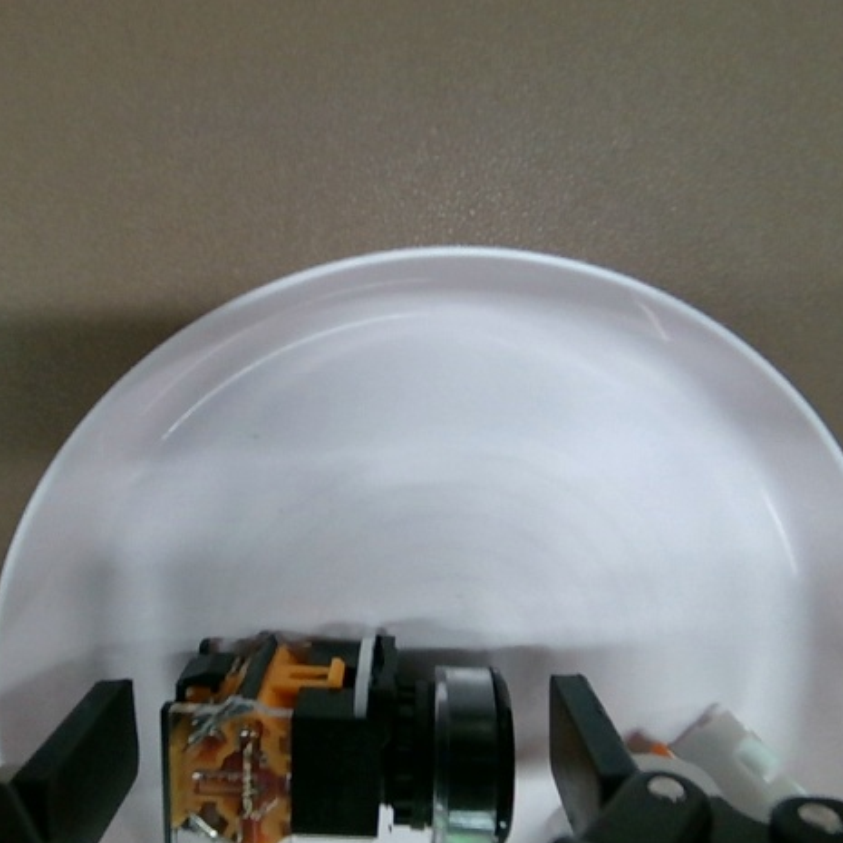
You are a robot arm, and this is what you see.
Approaching the small whitish component at pixel column 713, row 744 to sweep it apart from the orange switch at pixel column 330, row 760: come at it from the right or left, in camera terms? -> Left.
If the orange switch at pixel column 330, row 760 is nudged a bit to the left in the camera view, does the horizontal gap between it and the small whitish component at pixel column 713, row 744 shrink? -> No.
